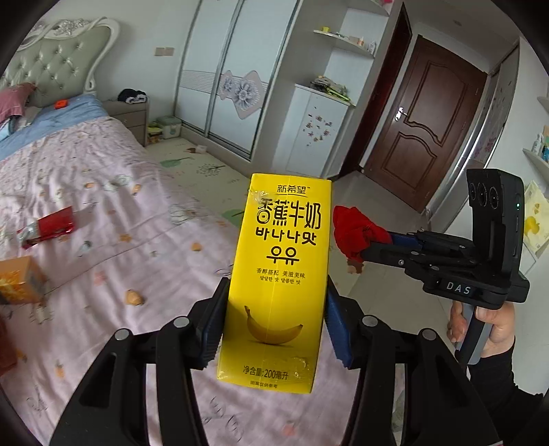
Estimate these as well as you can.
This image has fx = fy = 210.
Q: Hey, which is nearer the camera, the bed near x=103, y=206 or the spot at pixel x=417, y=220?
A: the bed near x=103, y=206
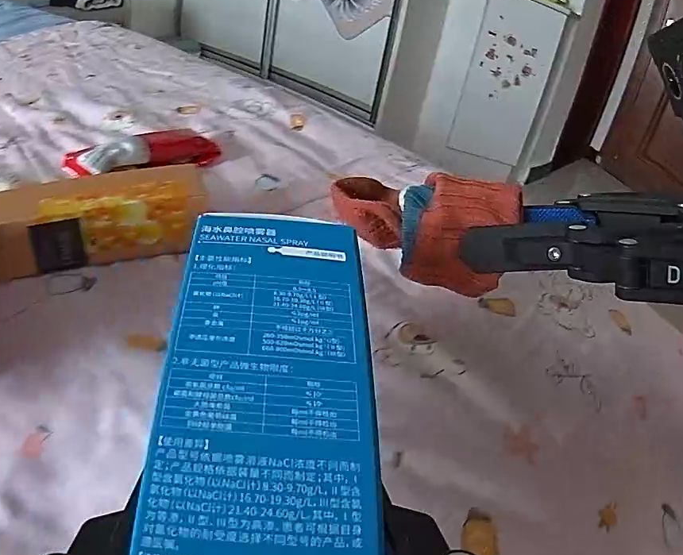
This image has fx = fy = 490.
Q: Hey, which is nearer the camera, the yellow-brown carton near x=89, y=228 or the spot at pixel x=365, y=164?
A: the yellow-brown carton near x=89, y=228
